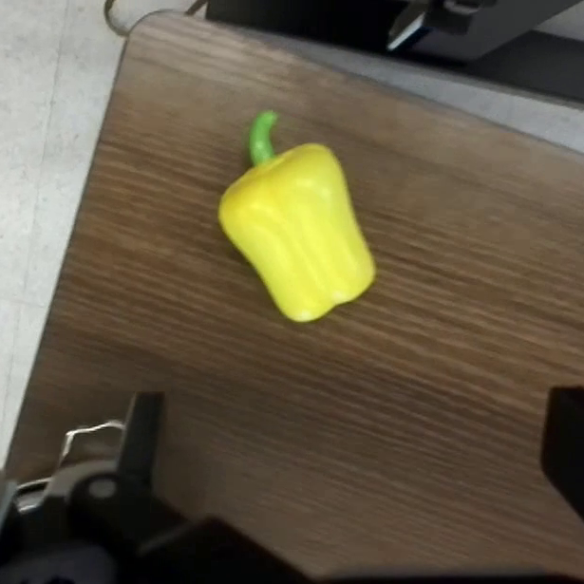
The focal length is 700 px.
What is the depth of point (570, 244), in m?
0.275
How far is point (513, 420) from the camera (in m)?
0.292
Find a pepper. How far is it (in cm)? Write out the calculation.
Position in the image: (297, 229)
Endpoints: (248, 152), (354, 299)
Apparent size = sqrt((354 - 248)^2 + (299 - 152)^2) = 181 px
Actual size ≈ 6.3 cm
Depth = focal length * actual size / apparent size = 700 * 6.3 / 181 = 24.4 cm
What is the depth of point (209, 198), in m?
0.271
